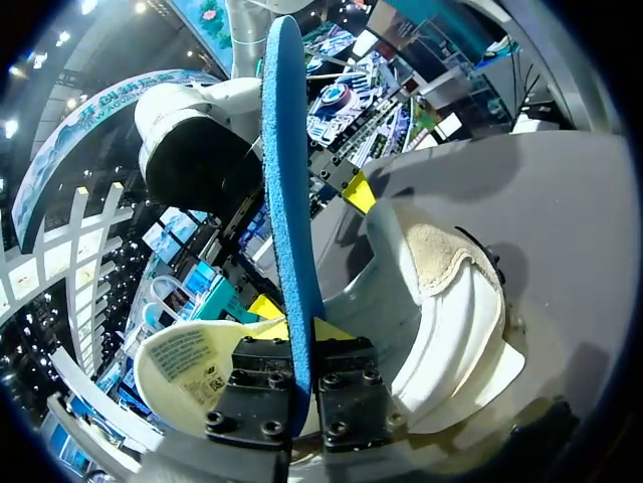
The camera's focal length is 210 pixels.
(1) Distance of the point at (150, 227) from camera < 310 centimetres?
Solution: No.
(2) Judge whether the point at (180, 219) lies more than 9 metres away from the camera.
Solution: No.
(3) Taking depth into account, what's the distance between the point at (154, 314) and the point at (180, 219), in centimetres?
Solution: ~331.4 centimetres
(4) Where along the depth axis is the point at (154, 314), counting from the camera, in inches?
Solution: Roughly 168.1 inches.
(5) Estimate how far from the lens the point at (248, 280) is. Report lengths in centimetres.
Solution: About 15.2 centimetres from the camera.
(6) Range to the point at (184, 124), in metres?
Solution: About 0.094 metres.
